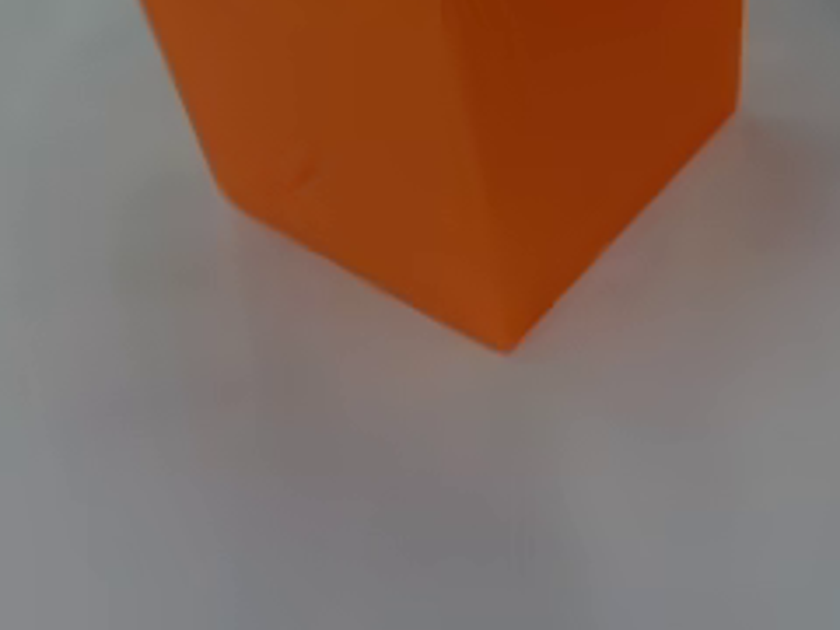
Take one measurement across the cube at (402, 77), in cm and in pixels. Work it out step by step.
True size ≈ 14.7 cm
Edge pixels: (176, 77), (736, 77)
Size in the image = 736 - 176 = 560 px
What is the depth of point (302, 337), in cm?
26.7
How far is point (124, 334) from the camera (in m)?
0.281
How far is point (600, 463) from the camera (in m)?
0.226
